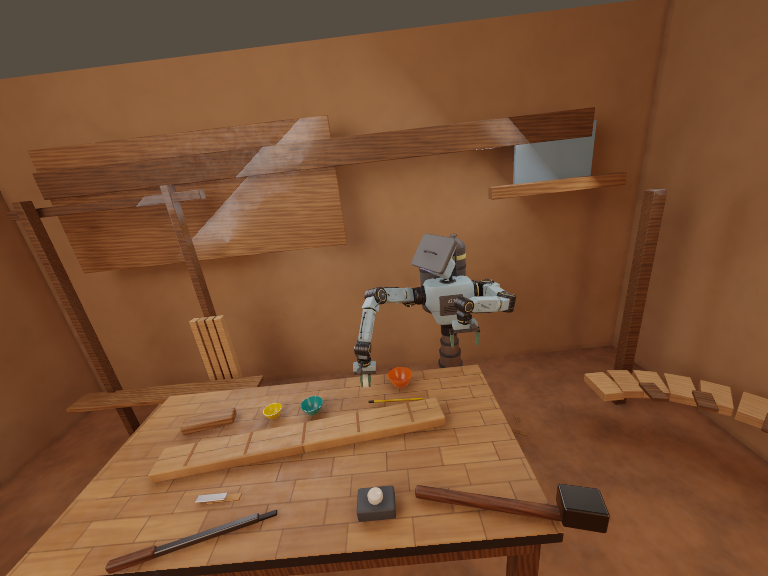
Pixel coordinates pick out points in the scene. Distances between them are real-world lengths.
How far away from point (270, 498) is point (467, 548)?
0.71 m

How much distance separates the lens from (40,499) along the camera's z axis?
222.8cm

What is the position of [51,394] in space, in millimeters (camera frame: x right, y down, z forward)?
(-2910, 932, 2782)

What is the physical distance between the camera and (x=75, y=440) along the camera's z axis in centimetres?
274.5

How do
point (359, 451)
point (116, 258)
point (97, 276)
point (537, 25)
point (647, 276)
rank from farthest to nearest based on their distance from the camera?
1. point (97, 276)
2. point (116, 258)
3. point (537, 25)
4. point (647, 276)
5. point (359, 451)

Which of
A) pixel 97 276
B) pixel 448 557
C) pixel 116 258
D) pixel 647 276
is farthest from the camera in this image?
pixel 97 276

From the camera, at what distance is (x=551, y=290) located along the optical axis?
2967mm

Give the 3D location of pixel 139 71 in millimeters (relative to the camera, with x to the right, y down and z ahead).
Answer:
(-1771, -1568, 2302)

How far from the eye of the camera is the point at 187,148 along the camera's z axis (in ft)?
7.26

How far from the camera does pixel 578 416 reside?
2.40 metres

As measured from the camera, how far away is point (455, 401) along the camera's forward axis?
155.6cm

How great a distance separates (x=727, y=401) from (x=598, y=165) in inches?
72.07

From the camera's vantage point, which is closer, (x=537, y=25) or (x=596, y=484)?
(x=596, y=484)

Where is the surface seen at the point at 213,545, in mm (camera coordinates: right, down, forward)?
(-564, 852, 1052)

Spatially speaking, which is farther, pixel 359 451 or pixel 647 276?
pixel 647 276

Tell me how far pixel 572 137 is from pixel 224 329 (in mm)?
2820

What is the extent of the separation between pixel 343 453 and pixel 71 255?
3.08m

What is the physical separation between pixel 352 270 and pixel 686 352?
2.67 meters

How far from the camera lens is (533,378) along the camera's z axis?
112.30 inches

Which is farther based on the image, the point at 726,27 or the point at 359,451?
the point at 726,27

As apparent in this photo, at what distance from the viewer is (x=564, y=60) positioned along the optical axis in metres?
2.33

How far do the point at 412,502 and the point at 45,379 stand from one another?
3.44 meters

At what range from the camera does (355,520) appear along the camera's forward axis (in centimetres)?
107.7
